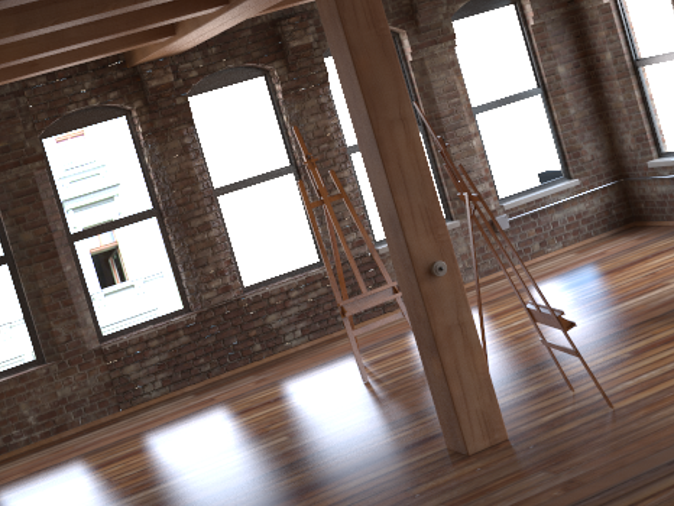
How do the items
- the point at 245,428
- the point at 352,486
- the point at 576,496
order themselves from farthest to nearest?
the point at 245,428 → the point at 352,486 → the point at 576,496

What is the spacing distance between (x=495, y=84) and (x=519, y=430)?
623 cm

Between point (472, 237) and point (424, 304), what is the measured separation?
587mm

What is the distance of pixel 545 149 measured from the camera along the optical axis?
1380cm

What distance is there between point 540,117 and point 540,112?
6 centimetres

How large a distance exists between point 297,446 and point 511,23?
6254 mm

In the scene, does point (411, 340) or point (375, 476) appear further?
point (411, 340)

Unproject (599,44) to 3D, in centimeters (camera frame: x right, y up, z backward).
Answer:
(277, 221, -1354)

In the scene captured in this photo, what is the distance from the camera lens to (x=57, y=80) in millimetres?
11643

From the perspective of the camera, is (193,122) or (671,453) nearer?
(671,453)

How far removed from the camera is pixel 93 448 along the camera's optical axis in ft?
35.9

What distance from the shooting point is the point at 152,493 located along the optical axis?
29.7 feet

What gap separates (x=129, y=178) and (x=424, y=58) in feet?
10.8

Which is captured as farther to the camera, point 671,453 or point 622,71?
point 622,71

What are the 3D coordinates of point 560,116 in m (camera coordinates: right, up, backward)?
(2.39, 1.47, -13.75)

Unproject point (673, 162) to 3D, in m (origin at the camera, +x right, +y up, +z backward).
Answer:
(3.39, 0.92, -13.06)

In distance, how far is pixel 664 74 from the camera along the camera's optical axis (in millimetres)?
12996

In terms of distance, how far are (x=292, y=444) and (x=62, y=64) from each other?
11.2 ft

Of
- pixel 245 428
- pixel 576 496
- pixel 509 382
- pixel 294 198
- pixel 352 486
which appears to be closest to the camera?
pixel 576 496

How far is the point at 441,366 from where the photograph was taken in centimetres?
780

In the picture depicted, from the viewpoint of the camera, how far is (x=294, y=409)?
33.7 feet

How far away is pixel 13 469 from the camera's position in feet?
36.2

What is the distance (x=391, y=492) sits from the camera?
762cm
